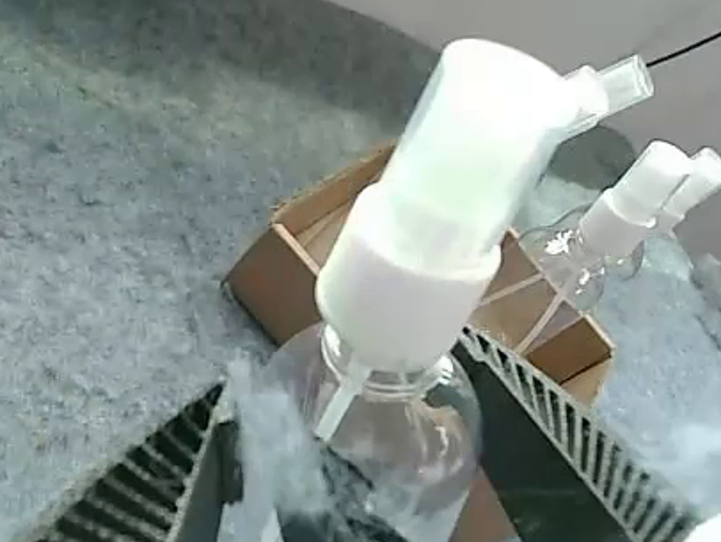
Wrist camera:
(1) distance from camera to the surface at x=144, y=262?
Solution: approx. 12.1 inches
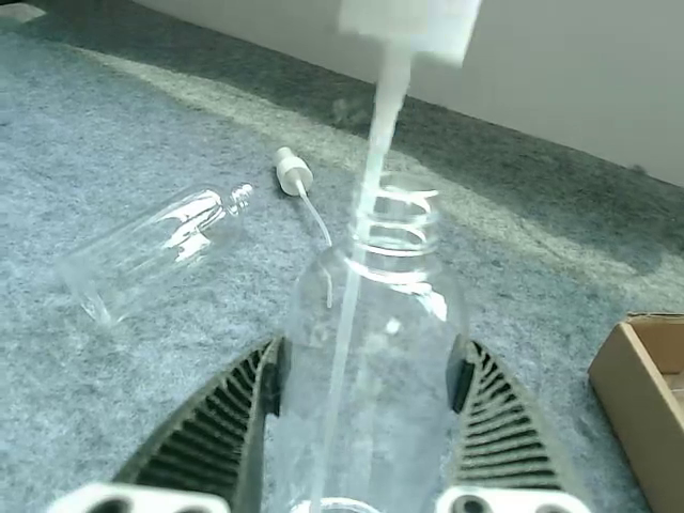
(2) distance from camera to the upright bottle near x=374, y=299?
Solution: approx. 4.5 inches
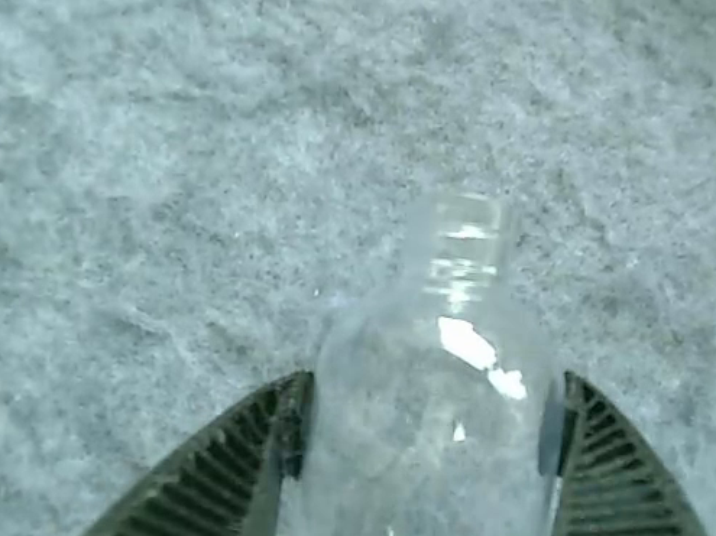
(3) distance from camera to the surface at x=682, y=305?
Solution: approx. 6.6 inches
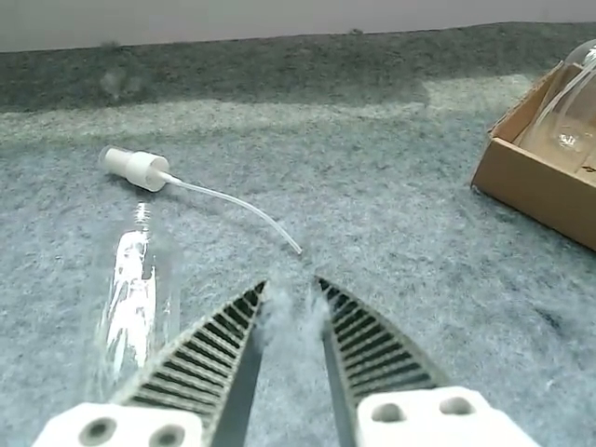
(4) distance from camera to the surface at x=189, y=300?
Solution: approx. 8.7 inches
